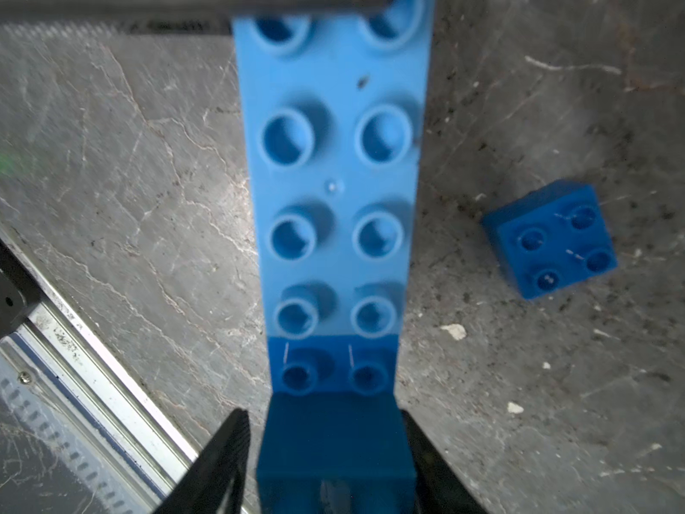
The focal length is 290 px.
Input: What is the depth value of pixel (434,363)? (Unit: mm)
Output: About 155 mm.
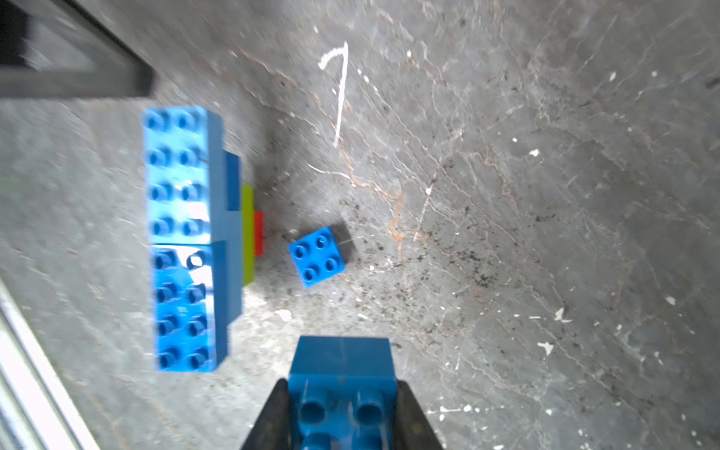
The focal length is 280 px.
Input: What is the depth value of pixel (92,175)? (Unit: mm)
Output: About 219 mm.
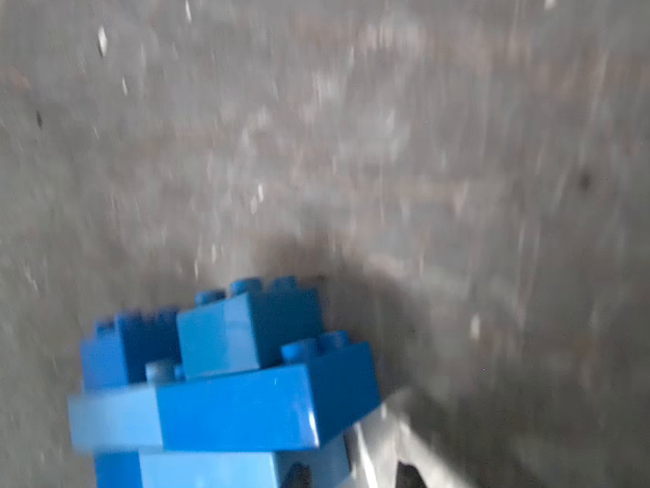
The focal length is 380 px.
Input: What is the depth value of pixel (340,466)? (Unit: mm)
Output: About 115 mm.
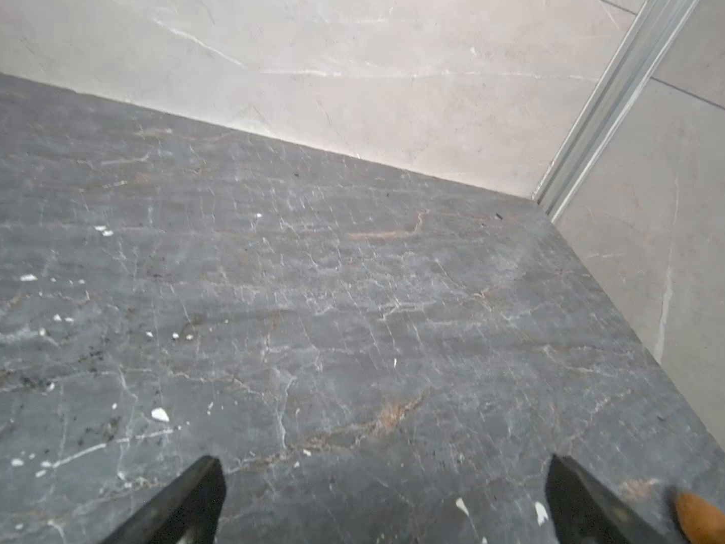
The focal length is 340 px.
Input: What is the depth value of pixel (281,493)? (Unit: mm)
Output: About 166 mm.
